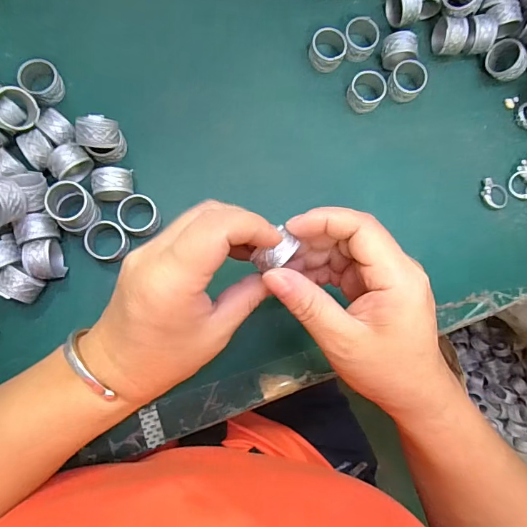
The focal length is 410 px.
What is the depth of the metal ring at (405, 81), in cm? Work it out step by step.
Edges: (407, 59), (407, 102)
Physical span ≈ 3.5 cm
Span in the image = 102 − 59 = 43 px
Distance from the camera = focal length × physical span / span in the image = 410 × 3.5 / 43 = 33.4 cm
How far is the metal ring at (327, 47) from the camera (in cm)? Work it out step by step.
Edges: (327, 26), (327, 73)
Physical span ≈ 3.7 cm
Span in the image = 73 − 26 = 47 px
Distance from the camera = focal length × physical span / span in the image = 410 × 3.7 / 47 = 32.3 cm
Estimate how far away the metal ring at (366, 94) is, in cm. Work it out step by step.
Edges: (366, 70), (366, 113)
Physical span ≈ 3.5 cm
Span in the image = 113 − 70 = 43 px
Distance from the camera = focal length × physical span / span in the image = 410 × 3.5 / 43 = 33.4 cm
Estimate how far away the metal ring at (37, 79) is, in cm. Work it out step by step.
Edges: (21, 64), (63, 99)
Physical span ≈ 4.0 cm
Span in the image = √((63 − 21)² + (99 − 64)²) = 55 px
Distance from the camera = focal length × physical span / span in the image = 410 × 4.0 / 55 = 29.8 cm
